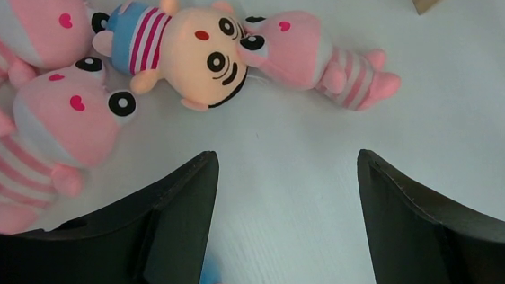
**If this photo were rotated 180 degrees, which side would the pink-striped shirt at (21, 172) be on, left or right?
[A] left
[B] right**
B

**If the gripper moved sideways into the pink striped toy at (44, 24), which side of the gripper, left or right, would trail behind the contact, as the camera sees it?
[A] right
[B] left**
A

**Is the pink-striped shirt at (21, 172) lost if only the right half of the frame is kept?
[A] yes
[B] no**
A

